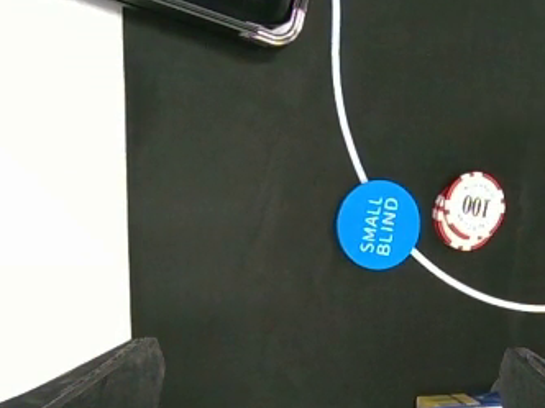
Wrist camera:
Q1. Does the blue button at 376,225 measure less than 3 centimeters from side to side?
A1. No

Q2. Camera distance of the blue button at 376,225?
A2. I'd estimate 36.2 centimeters.

